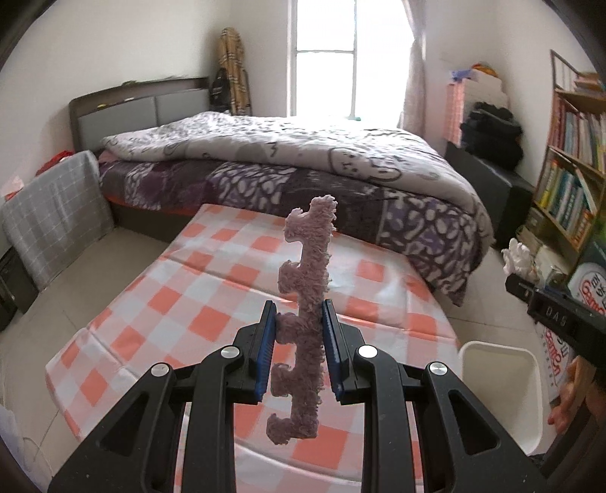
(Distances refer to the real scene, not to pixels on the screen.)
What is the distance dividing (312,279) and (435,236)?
48.9cm

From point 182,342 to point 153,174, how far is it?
761mm

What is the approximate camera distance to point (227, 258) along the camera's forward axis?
1.528 ft

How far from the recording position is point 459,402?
4.7cm

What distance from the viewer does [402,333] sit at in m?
0.33

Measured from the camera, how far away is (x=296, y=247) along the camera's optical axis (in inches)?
19.76

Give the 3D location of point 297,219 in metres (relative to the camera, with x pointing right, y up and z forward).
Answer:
(-0.001, 0.019, 0.135)

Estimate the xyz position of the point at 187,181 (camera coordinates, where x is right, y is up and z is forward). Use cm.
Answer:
(-37.6, 23.6, 70.2)

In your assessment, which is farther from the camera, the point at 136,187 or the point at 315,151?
the point at 136,187

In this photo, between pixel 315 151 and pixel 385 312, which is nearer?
pixel 385 312

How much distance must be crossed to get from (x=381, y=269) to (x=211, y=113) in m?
1.97

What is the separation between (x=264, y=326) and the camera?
97 mm

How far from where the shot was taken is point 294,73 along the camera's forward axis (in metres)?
2.05

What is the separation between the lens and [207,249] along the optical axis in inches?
19.20

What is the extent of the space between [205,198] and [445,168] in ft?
2.49

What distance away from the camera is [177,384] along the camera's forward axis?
62mm

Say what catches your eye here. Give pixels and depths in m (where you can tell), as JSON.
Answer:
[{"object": "white trash bin", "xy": [500, 383]}, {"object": "checked mat", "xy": [212, 300], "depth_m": 0.385}, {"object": "grey checked cushion", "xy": [49, 212]}, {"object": "pink fuzzy notched strip", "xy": [306, 288], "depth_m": 0.119}, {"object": "purple patterned quilt", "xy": [303, 167], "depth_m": 0.650}]

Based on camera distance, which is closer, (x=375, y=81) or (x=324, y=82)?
(x=375, y=81)
